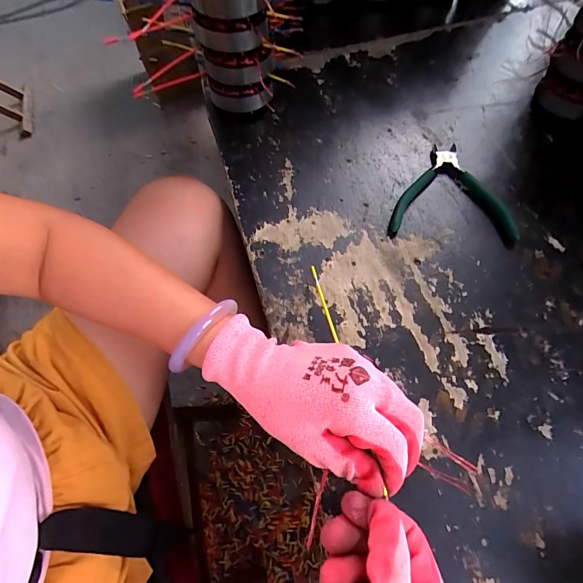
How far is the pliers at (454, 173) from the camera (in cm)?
41.7
